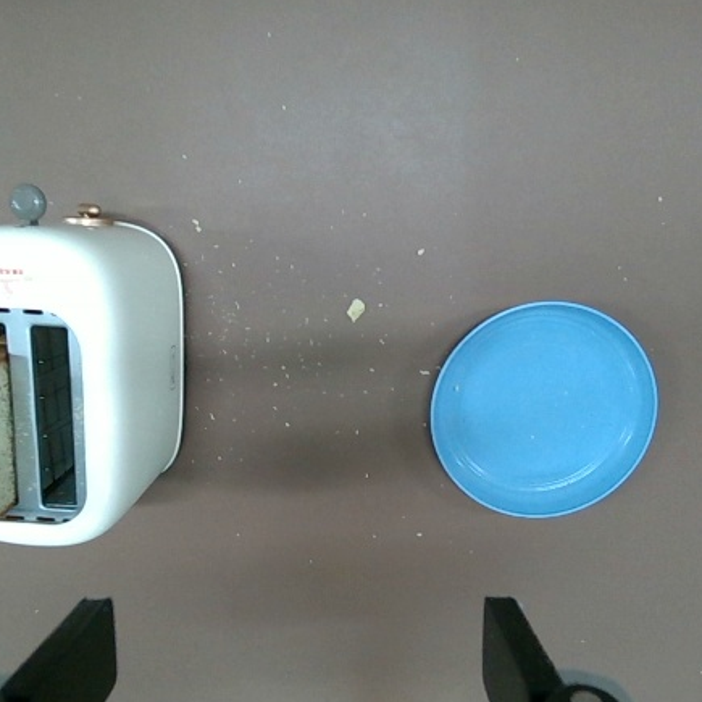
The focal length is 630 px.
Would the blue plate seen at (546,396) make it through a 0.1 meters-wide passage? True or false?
False.
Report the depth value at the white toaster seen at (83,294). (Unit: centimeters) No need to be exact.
40 centimeters.
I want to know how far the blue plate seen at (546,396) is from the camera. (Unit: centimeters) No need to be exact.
56 centimeters.
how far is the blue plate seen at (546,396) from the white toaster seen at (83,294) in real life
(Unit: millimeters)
391 millimeters.
